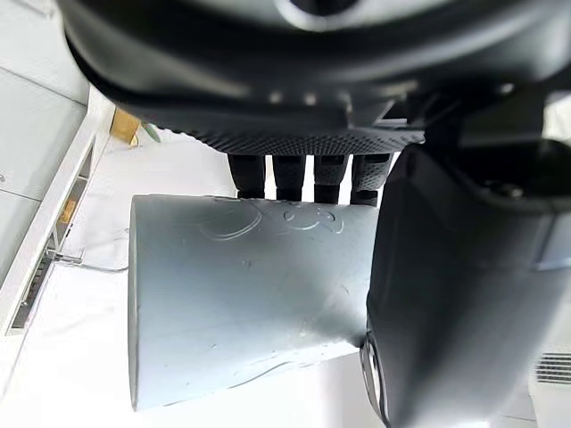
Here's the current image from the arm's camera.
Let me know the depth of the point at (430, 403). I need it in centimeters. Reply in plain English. The point at (430, 403) lies at roughly 6.2 cm from the camera.
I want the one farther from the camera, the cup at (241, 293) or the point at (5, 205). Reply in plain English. Depth comparison of the cup at (241, 293) and the point at (5, 205): the farther is the point at (5, 205).
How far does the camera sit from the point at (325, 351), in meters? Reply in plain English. The point at (325, 351) is at a depth of 0.093 m.
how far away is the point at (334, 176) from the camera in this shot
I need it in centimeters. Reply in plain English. The distance between the lens and the point at (334, 176) is 12.4 cm.
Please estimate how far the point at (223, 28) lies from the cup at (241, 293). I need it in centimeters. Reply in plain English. The point at (223, 28) and the cup at (241, 293) sit about 6.4 cm from each other.
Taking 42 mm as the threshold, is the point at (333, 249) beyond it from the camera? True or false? true
